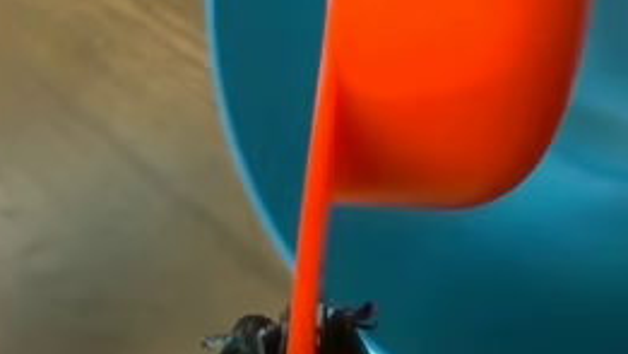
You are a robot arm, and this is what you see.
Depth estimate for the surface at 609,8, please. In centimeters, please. About 17.9 centimeters from the camera.
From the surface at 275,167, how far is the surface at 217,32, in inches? The distance is about 1.4 inches.
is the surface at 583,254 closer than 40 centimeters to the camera Yes
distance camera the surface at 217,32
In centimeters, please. Somewhere near 18.5 centimeters.
